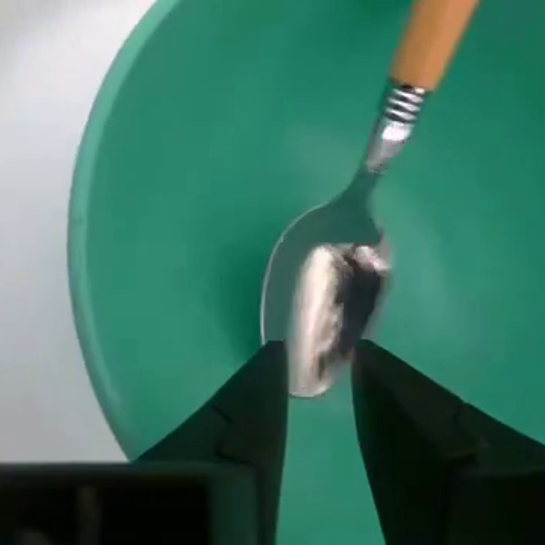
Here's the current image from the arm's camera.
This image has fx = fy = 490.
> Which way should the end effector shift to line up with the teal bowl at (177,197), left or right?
left
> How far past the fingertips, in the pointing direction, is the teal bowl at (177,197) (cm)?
approximately 2.5 centimeters
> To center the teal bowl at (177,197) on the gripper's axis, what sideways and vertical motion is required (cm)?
3.6 centimeters left / 3.1 centimeters up
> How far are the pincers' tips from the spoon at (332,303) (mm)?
approximately 13 millimeters
